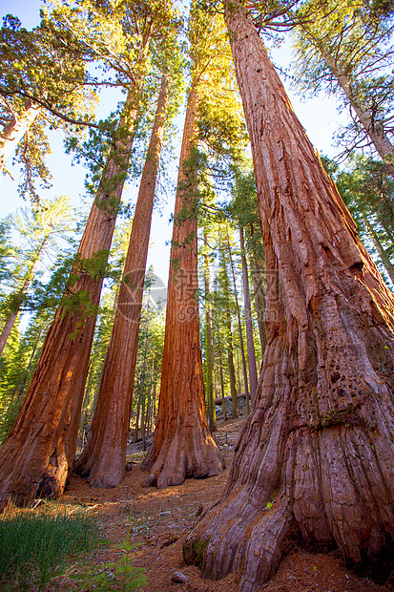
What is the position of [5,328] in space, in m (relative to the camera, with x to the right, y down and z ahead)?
(-10.74, 1.84, 14.45)

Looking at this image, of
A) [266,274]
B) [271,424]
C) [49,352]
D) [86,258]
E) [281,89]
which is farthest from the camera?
[86,258]

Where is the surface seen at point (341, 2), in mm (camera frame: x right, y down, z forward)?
(4400, -8960, 7879)

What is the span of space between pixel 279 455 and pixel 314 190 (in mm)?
2457

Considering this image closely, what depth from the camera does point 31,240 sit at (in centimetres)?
1788

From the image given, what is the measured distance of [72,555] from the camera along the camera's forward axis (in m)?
2.15

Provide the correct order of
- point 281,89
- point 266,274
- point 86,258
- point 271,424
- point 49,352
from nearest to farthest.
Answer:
point 271,424 → point 266,274 → point 281,89 → point 49,352 → point 86,258

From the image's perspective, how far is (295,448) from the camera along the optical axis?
5.79 feet

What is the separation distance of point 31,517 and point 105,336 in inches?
631

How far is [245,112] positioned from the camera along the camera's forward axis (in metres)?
3.83

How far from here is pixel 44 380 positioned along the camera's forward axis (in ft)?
16.8

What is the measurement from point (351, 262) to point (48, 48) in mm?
10582

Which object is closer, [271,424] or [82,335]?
[271,424]

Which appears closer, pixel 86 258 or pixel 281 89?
pixel 281 89

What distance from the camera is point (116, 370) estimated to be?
6621 mm

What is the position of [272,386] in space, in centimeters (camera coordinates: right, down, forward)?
(65, 77, 222)

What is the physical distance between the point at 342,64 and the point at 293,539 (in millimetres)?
16363

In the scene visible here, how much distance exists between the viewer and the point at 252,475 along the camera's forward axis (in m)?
1.89

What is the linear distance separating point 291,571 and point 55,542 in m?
1.93

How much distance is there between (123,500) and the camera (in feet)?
15.4

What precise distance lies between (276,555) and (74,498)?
472cm

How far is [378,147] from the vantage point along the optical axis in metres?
9.34
